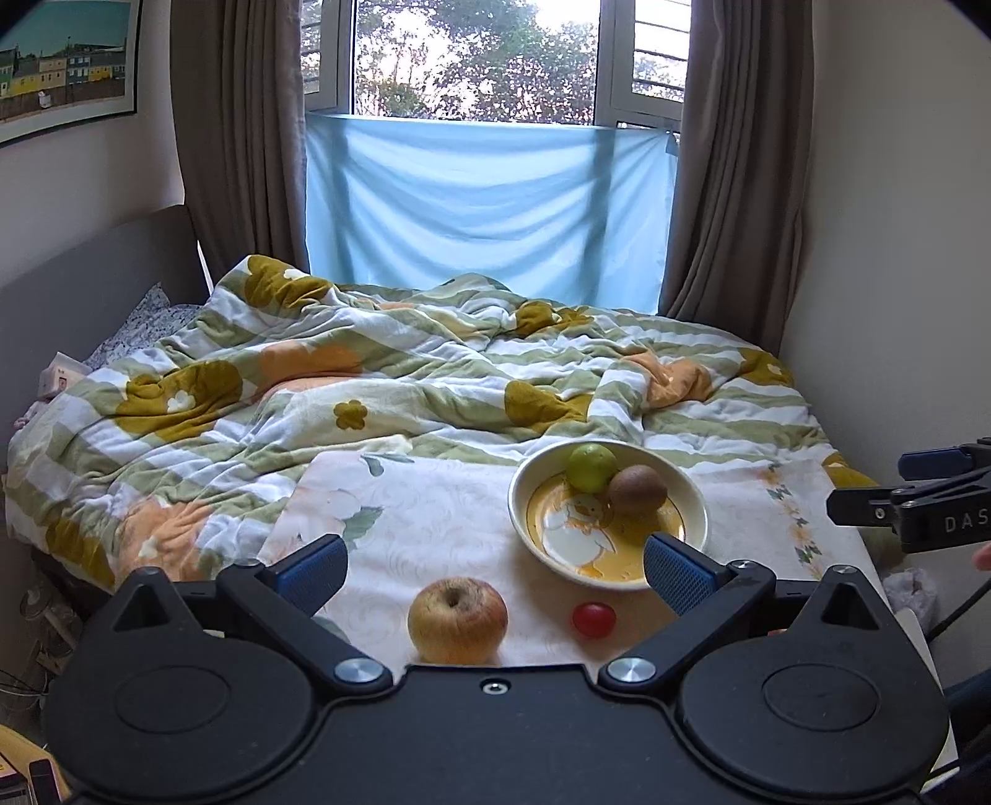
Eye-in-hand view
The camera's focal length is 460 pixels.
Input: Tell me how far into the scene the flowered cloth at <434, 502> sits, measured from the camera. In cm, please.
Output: 45.7 cm
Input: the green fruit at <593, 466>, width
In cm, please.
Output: 4.8 cm
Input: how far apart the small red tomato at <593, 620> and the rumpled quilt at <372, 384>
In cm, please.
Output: 67.0 cm
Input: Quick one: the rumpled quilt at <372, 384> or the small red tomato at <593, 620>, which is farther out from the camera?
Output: the rumpled quilt
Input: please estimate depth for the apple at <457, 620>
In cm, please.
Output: 28.7 cm
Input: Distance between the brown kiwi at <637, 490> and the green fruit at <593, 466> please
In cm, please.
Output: 4.9 cm
